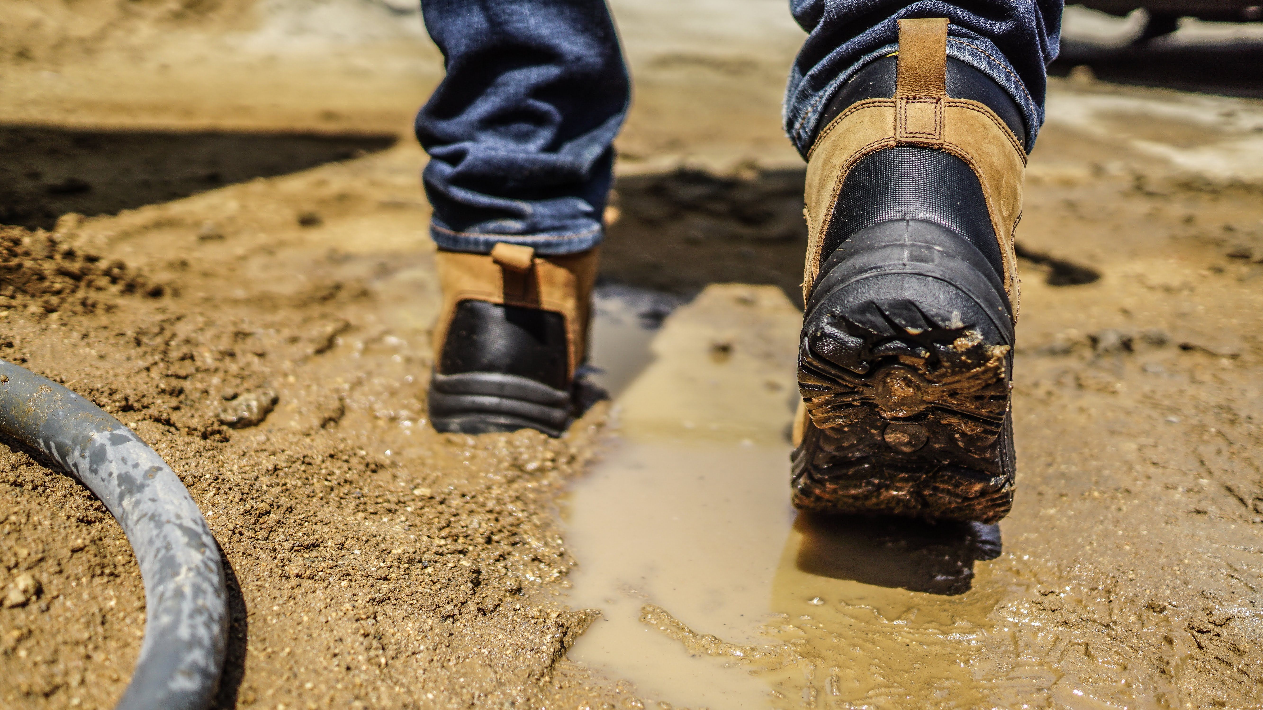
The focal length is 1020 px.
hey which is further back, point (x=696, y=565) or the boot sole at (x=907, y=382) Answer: point (x=696, y=565)
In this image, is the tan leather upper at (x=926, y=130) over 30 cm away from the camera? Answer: yes
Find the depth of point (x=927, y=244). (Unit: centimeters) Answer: 47.7 cm
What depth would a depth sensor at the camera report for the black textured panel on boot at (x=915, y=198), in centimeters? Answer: 49.9 cm
